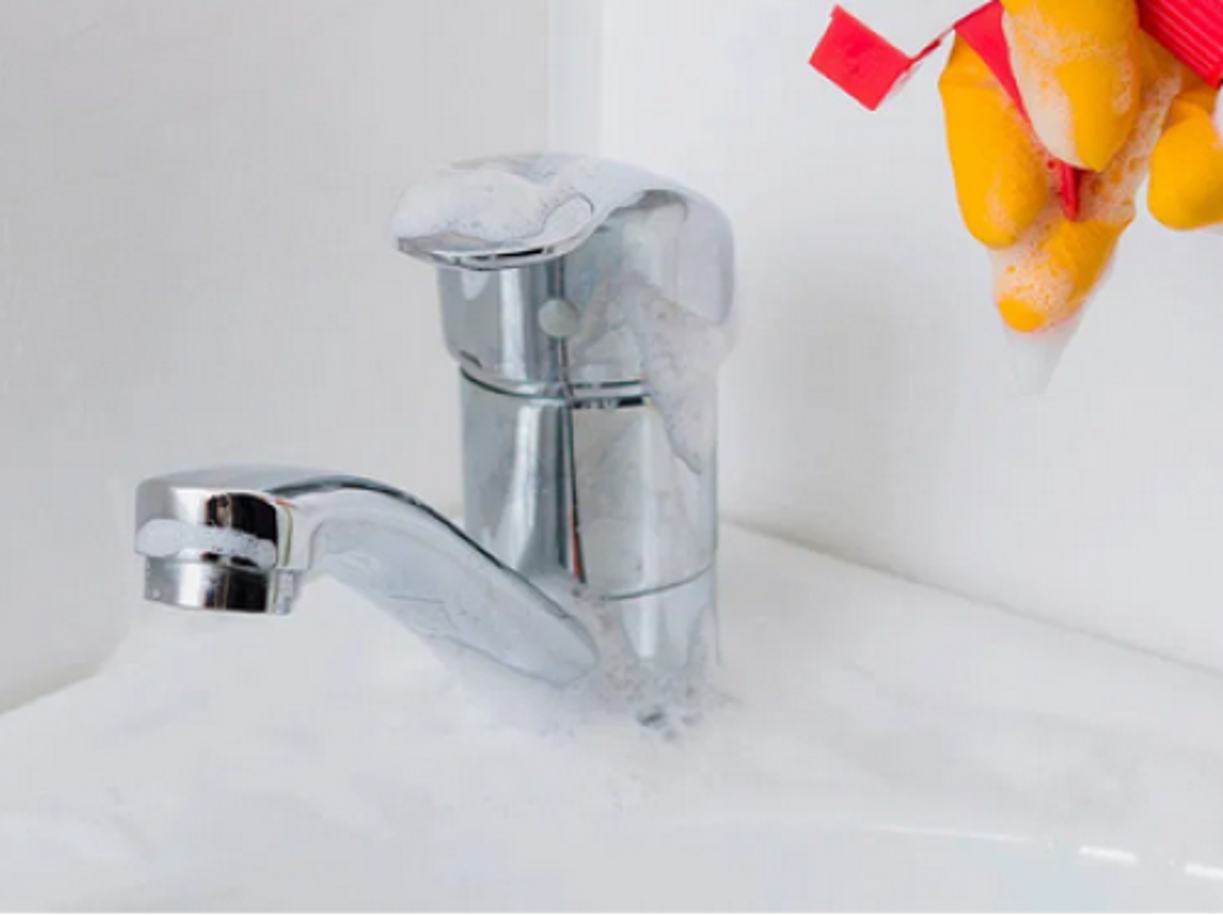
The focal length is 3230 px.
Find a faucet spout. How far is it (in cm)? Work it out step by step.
Location: (358, 550)
Edges: (136, 501), (589, 634)
Apparent size = sqrt((589 - 136)^2 + (634 - 501)^2) = 472 px
Actual size ≈ 8.2 cm
Distance = focal length * actual size / apparent size = 3230 * 8.2 / 472 = 56.1 cm
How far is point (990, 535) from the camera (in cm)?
70.9
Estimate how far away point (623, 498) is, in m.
0.64
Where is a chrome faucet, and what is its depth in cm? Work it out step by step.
Location: (535, 437)
Edges: (210, 609), (727, 240)
Apparent size = sqrt((727 - 210)^2 + (609 - 240)^2) = 635 px
Actual size ≈ 12.2 cm
Distance = focal length * actual size / apparent size = 3230 * 12.2 / 635 = 62.1 cm
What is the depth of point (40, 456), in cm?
63.2
